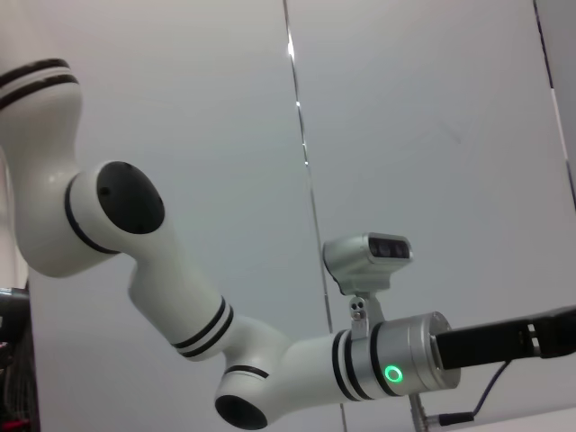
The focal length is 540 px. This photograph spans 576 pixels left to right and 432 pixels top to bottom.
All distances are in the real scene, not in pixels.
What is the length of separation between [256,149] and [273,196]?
7.8cm

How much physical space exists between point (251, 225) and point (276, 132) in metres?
0.151

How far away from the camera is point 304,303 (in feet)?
2.678

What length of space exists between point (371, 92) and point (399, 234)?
231mm

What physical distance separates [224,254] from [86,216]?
1.324 ft

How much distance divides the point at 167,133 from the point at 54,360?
36.3cm

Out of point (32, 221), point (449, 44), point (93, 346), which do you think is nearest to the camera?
point (32, 221)

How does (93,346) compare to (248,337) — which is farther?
(93,346)

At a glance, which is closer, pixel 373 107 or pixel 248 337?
pixel 248 337

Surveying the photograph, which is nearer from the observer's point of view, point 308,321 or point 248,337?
point 248,337

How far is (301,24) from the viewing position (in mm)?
879

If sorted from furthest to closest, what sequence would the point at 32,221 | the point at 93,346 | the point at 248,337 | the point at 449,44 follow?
the point at 449,44
the point at 93,346
the point at 248,337
the point at 32,221

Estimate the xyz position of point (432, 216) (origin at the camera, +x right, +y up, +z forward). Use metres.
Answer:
(0.215, 0.001, 0.848)

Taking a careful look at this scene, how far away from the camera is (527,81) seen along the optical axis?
2.917ft

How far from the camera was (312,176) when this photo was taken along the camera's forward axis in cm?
84.3

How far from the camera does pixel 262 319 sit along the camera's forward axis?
2.652 feet

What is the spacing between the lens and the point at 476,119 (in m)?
0.874

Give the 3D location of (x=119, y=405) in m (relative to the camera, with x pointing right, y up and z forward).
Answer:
(-0.245, -0.264, 0.770)

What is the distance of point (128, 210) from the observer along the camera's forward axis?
428mm

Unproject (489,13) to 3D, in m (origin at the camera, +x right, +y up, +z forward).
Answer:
(0.320, 0.334, 0.903)

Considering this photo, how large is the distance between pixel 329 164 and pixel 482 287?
11.88 inches

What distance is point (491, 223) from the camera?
85.4 cm

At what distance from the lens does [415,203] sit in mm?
848
